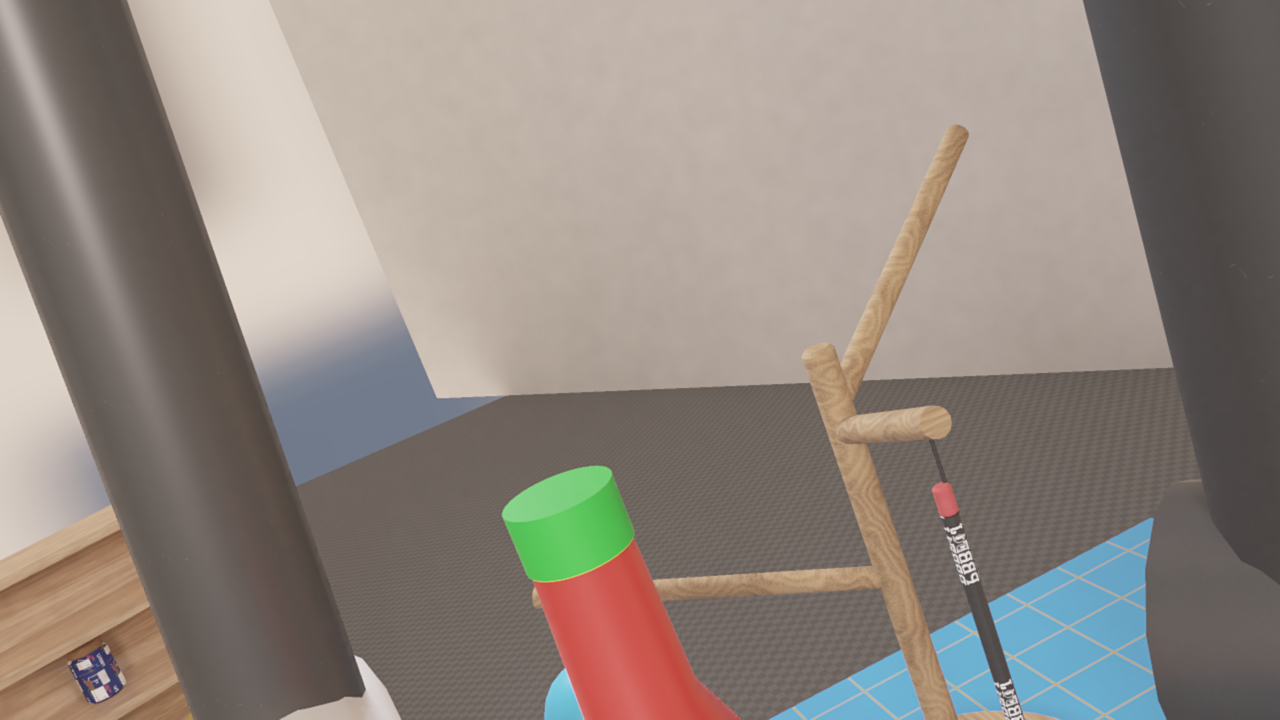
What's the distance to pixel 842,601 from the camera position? Approx. 2.24 m.
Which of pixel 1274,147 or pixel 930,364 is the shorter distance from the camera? Pixel 1274,147.
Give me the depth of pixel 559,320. Approx. 4.50 m.
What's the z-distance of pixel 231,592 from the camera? Approx. 0.39 m.
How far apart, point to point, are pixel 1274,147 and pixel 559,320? Approx. 4.26 m.
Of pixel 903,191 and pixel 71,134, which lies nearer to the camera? Pixel 71,134.
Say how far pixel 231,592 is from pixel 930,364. Approx. 3.04 m.
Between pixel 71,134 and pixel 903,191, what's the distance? Approx. 2.89 m.
